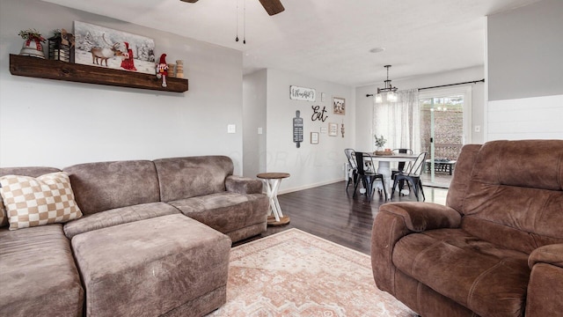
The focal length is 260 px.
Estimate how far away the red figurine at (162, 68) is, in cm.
307.6
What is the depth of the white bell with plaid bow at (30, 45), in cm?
236.7
